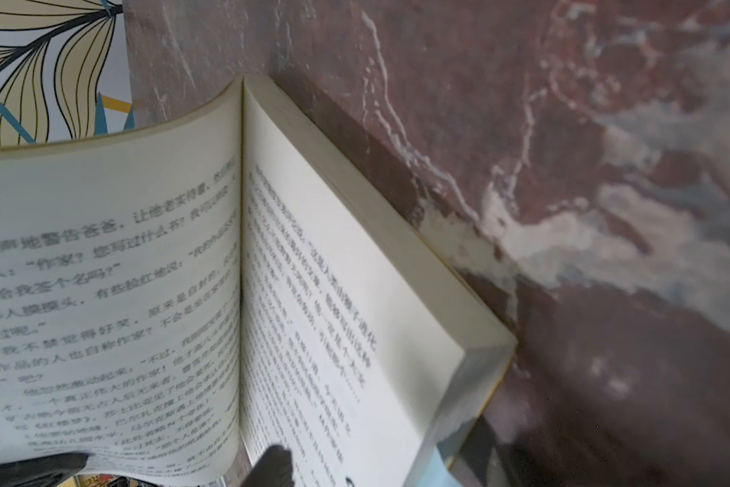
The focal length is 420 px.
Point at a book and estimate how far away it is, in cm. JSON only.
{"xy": [161, 295], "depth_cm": 14.7}
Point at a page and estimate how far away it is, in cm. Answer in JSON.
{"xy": [21, 287], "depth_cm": 11.9}
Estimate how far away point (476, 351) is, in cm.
8.4
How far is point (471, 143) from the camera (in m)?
0.091
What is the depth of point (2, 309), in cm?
12.1
